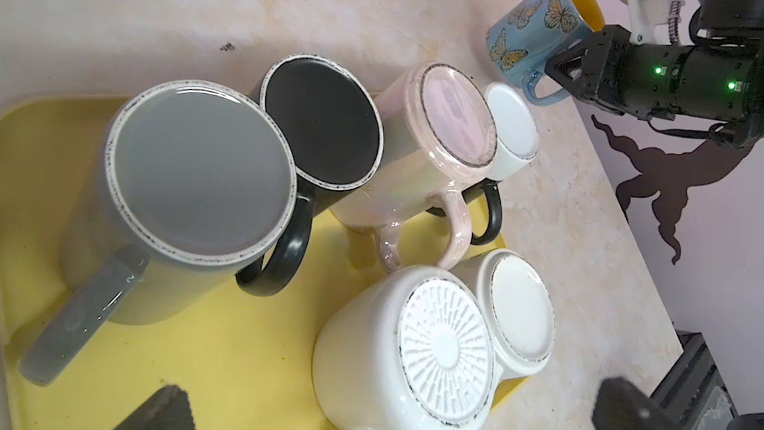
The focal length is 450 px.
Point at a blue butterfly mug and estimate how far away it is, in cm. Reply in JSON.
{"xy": [554, 20], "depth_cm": 48.0}
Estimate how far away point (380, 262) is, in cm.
33.6
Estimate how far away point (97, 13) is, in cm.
29.4
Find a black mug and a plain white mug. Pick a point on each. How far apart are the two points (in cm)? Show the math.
Black mug: at (315, 100), depth ~ 25.2 cm
Plain white mug: at (404, 355), depth ~ 23.3 cm
Gap across the image ~ 13.6 cm
Depth gap = 25.2 - 23.3 = 1.9 cm
Straight-line distance = sqrt(gap across the image**2 + depth gap**2) = sqrt(13.6**2 + 1.9**2) = 13.7 cm
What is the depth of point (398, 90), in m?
0.289
